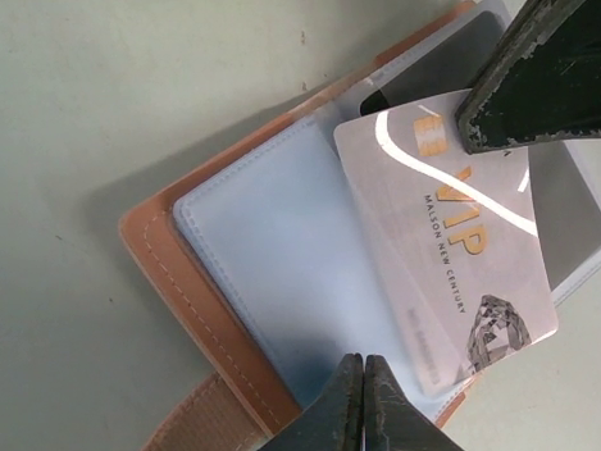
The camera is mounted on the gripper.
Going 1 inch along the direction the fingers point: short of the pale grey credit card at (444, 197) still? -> yes
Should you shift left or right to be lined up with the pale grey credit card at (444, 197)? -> right
